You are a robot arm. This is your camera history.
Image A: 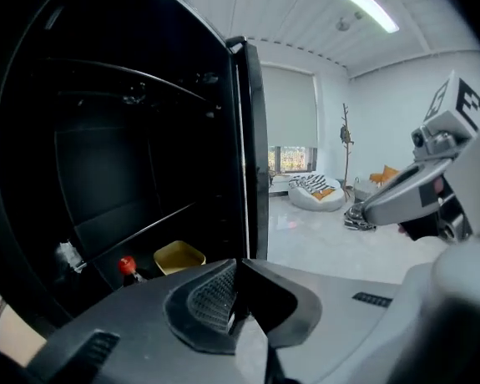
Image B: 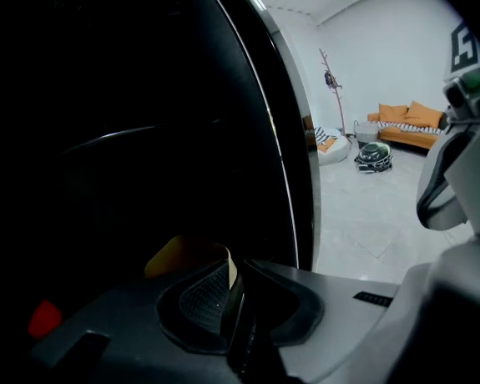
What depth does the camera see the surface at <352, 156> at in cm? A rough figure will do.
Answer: Maybe 137 cm.
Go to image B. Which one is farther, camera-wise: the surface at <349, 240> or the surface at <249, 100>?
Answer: That's the surface at <349, 240>.
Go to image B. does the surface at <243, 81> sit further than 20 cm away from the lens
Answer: No
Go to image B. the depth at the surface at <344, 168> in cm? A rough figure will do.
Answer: It's about 119 cm away.
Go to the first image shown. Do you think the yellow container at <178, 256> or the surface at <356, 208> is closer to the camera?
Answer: The yellow container at <178, 256> is the nearer one.
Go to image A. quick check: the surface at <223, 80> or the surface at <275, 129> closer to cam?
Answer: The nearer one is the surface at <223, 80>.
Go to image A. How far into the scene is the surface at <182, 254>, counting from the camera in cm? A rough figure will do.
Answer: The depth is 36 cm.
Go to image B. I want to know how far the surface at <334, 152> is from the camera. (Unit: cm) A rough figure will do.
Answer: The depth is 139 cm.
